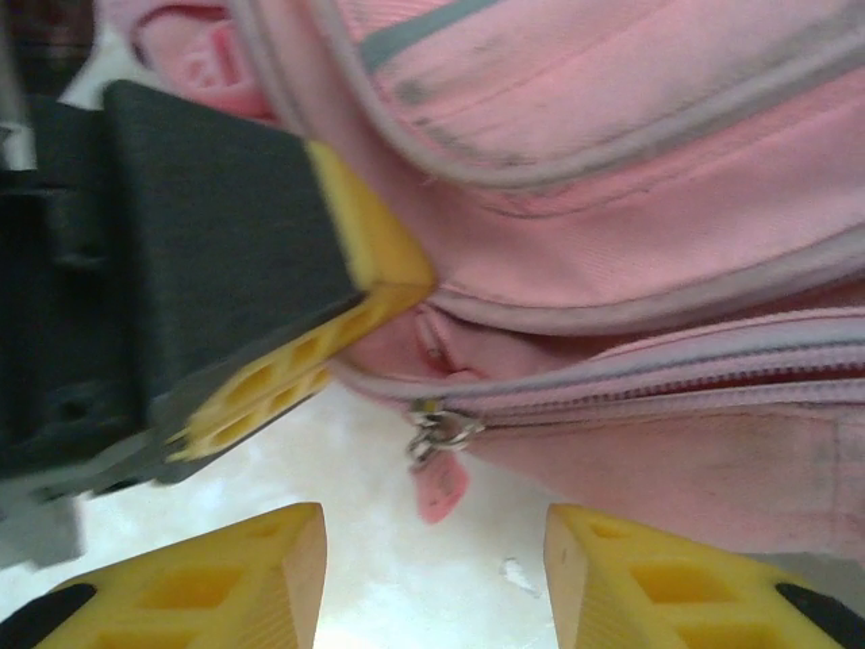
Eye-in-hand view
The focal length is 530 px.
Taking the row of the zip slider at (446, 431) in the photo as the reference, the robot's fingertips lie below it.
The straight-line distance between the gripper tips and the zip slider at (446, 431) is 0.018 meters.
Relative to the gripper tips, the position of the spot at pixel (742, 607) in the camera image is lower.
